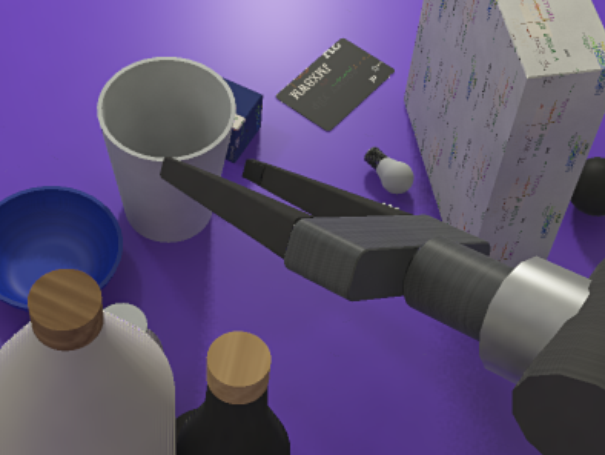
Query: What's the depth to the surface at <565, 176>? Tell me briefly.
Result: The camera is 83.5 centimeters from the surface at <565, 176>.
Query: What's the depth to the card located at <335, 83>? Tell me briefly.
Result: The camera is 102.2 centimeters from the card located at <335, 83>.
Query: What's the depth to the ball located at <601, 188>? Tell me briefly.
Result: The camera is 93.1 centimeters from the ball located at <601, 188>.
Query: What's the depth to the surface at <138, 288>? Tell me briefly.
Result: The camera is 89.8 centimeters from the surface at <138, 288>.
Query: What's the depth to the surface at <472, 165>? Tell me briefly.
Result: The camera is 86.6 centimeters from the surface at <472, 165>.
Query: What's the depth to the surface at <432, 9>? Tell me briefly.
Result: The camera is 91.4 centimeters from the surface at <432, 9>.
